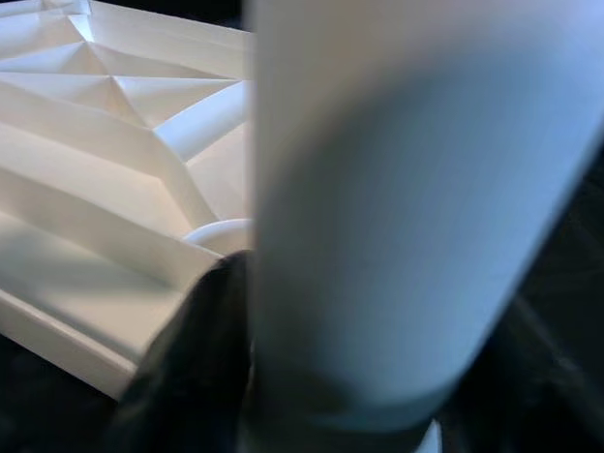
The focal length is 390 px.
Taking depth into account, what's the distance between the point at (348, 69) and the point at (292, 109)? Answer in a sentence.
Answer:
My estimate is 0.4 in.
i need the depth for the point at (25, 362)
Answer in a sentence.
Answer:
Its depth is about 5.5 in.
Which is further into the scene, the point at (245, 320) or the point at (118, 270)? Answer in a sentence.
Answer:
It would be the point at (118, 270).
